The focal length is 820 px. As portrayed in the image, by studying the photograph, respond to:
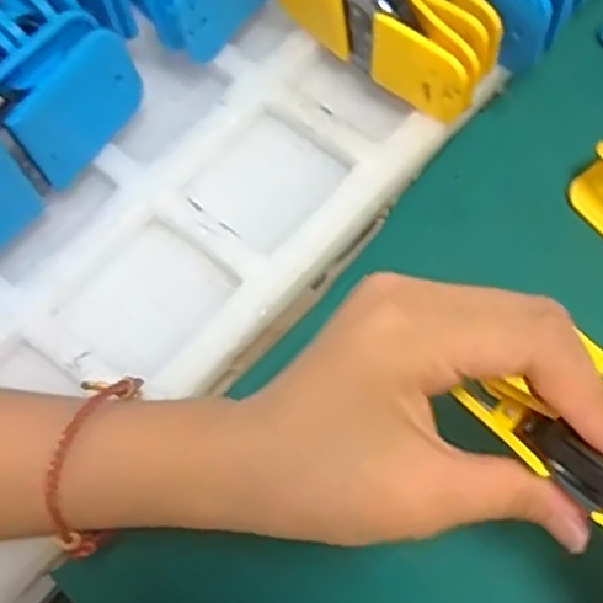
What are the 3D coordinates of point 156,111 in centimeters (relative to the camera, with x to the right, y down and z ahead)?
(-6.0, -8.1, 36.8)

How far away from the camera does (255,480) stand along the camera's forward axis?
22.5 cm

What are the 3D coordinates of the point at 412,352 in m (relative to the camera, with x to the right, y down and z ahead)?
(0.029, 0.013, 0.210)

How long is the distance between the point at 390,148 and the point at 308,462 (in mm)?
162

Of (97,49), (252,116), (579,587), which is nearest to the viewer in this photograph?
(579,587)

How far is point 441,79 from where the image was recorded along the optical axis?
32.1 centimetres

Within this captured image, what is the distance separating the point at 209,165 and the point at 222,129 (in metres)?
0.016

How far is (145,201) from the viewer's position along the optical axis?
344 millimetres

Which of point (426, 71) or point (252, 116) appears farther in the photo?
point (252, 116)

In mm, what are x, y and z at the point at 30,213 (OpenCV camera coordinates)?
(-105, -34, 340)

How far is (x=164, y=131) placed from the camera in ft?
1.175

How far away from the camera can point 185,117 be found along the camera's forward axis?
14.15 inches

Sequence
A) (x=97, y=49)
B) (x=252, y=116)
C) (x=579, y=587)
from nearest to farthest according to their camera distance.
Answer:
(x=579, y=587), (x=97, y=49), (x=252, y=116)

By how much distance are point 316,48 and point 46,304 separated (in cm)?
16.0

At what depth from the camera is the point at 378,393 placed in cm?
21.2

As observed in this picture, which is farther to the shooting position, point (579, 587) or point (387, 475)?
point (579, 587)

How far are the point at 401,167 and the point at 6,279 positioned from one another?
16.1 cm

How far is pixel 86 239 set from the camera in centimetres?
33.6

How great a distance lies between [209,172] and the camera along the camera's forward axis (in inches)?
14.13

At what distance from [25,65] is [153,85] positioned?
7.1 centimetres

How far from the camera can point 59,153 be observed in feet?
1.063

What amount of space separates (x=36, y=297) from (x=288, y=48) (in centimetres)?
15.0
